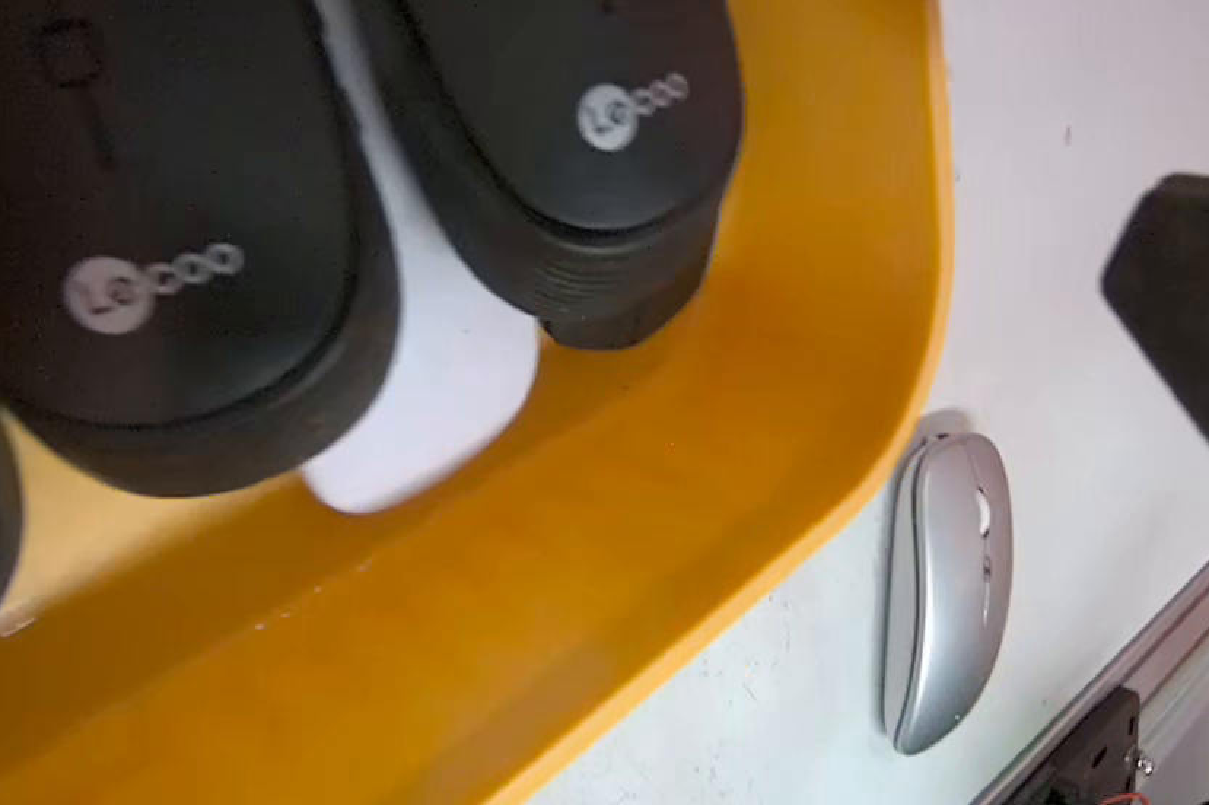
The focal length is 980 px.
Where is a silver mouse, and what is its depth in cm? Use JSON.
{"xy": [942, 573], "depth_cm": 32.2}
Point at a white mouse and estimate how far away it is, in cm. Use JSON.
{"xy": [439, 395], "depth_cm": 18.4}
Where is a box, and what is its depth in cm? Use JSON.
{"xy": [168, 757], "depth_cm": 16.9}
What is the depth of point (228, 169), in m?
0.128
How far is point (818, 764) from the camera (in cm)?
33.3
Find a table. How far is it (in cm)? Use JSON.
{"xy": [1093, 2], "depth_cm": 36.7}
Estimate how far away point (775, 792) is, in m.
0.320
